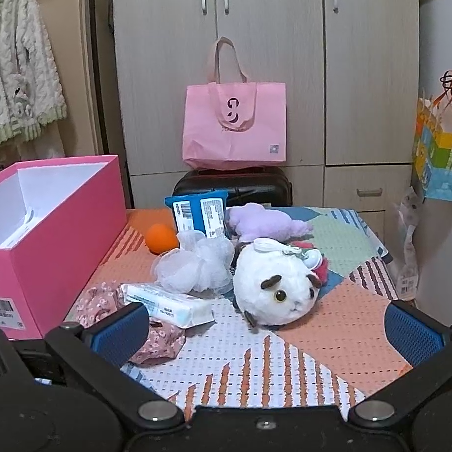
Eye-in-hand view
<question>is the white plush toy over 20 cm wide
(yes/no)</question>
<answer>No</answer>
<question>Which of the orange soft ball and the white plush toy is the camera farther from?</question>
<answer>The orange soft ball</answer>
